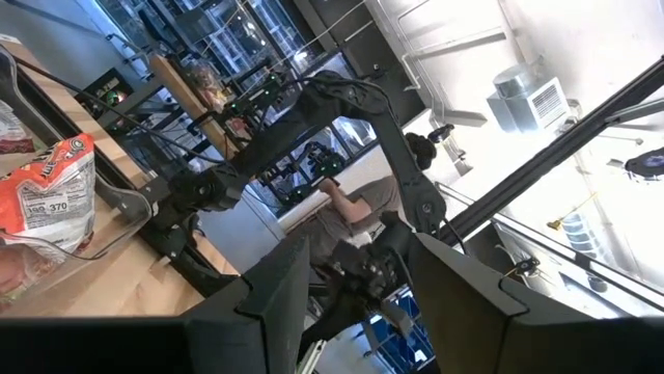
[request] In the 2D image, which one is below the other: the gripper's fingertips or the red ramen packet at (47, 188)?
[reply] The gripper's fingertips
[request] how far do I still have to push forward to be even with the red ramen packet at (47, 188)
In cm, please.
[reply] About 16.1 centimeters
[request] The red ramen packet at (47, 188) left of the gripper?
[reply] Yes
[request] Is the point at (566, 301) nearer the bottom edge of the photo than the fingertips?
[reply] Yes
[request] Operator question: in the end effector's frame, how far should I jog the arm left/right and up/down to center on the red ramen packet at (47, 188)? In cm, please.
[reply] Left: 24.7 centimeters and down: 3.7 centimeters
